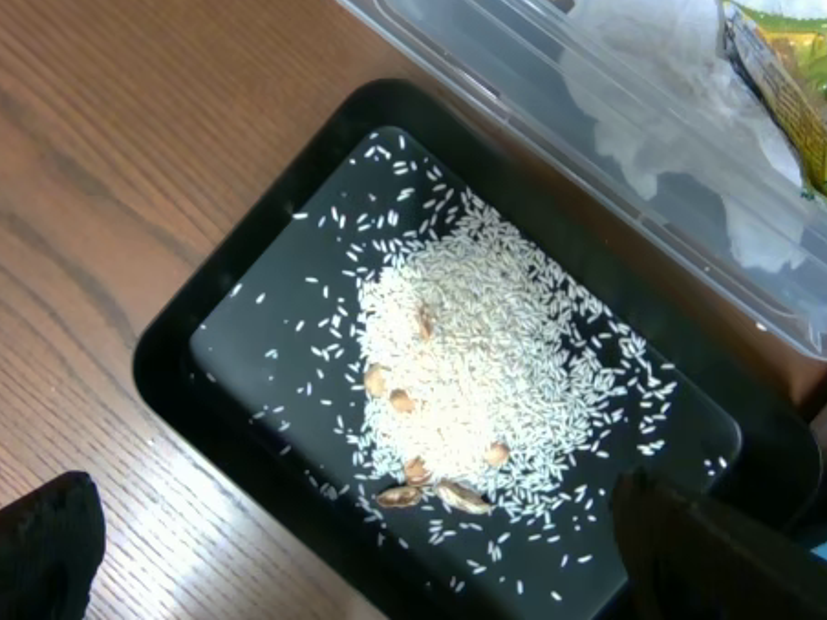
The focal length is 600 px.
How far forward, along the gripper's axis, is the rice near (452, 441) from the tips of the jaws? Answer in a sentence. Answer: Along where the gripper points, the separation between its tips and the rice near (452, 441) is 16.4 centimeters.
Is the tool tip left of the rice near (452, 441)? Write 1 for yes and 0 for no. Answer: 1
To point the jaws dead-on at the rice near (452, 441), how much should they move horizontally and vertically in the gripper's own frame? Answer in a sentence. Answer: In the end effector's frame, pointing the fingers straight at the rice near (452, 441) calls for a shift of 5.0 centimeters right and 12.7 centimeters down.
